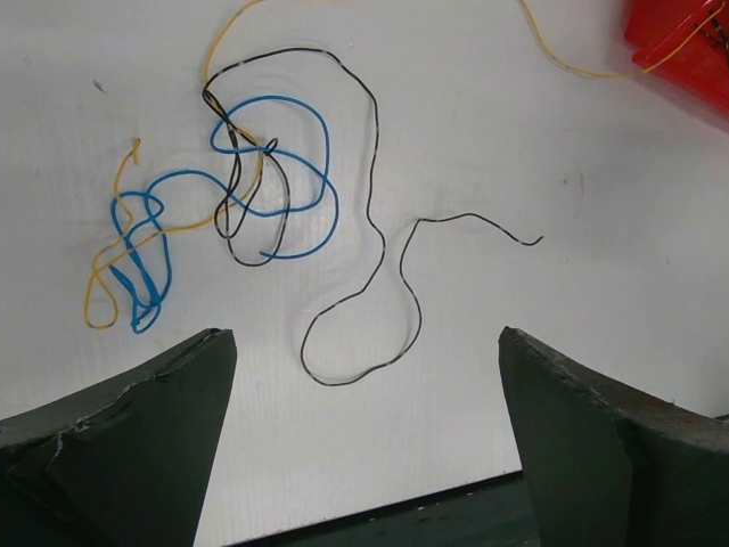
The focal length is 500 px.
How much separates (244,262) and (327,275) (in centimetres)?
5.0

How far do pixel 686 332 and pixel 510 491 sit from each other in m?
0.222

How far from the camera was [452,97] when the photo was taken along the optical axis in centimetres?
31.1

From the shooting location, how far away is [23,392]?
0.249m

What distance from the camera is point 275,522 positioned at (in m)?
0.319

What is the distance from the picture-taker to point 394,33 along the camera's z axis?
0.289 meters

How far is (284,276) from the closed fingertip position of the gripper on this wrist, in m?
0.150

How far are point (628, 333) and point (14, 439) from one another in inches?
17.54

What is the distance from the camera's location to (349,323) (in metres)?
0.313

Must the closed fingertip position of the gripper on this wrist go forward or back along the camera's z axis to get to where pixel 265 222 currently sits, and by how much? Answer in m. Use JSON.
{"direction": "forward", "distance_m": 0.131}

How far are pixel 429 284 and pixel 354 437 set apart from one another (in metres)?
0.114

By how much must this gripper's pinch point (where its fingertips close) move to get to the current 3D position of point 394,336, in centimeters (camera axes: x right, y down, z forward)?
(2.0, 2.2, 17.8)

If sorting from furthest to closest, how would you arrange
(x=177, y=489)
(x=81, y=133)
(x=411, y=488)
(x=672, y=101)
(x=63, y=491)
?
(x=672, y=101)
(x=411, y=488)
(x=81, y=133)
(x=177, y=489)
(x=63, y=491)

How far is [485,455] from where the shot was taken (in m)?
0.379

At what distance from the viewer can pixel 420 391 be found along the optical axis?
1.128 ft

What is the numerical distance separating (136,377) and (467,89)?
27.8 cm

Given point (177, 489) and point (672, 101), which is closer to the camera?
point (177, 489)

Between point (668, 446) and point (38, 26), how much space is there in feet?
0.922

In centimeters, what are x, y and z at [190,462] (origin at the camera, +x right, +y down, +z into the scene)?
(-4.0, 4.4, 11.4)

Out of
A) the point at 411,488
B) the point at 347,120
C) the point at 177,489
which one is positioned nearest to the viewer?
the point at 177,489

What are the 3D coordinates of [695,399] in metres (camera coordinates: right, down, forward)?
(0.324, 0.123, 0.473)

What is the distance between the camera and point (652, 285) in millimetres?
417

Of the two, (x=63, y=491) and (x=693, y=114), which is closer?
(x=63, y=491)

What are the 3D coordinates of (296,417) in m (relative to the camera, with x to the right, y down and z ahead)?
(-0.043, 0.091, 0.311)

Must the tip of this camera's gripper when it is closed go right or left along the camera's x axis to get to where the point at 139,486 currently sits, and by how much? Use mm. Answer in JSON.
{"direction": "left", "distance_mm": 41}

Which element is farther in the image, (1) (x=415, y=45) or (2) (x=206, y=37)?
(1) (x=415, y=45)

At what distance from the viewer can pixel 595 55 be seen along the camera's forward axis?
349 mm
